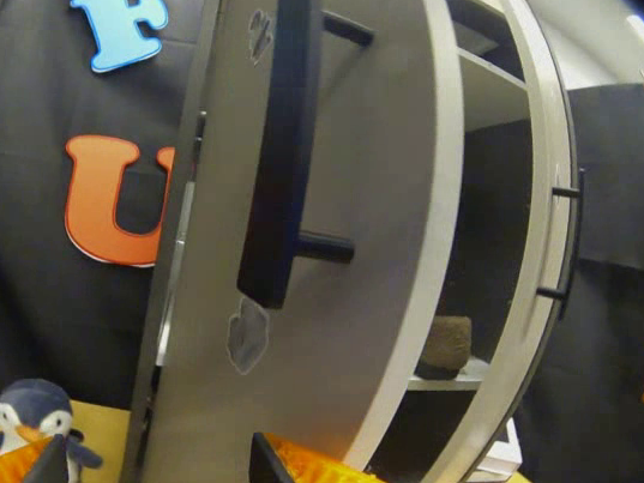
Q1. Camera distance of the plush penguin near x=34, y=420 in inches? Roughly is fine. Spell it out.
A1. thirteen inches

Q2. Camera distance of the brown shoe near x=444, y=344 in inches? Roughly is fine. Spell it out.
A2. seventeen inches

Q3. Camera distance of the point at x=458, y=343 in inches? Roughly is fine. Spell it out.
A3. seventeen inches

Q4. Camera distance of the point at x=491, y=305 in inches? Roughly is fine. Spell it out.
A4. twenty-three inches

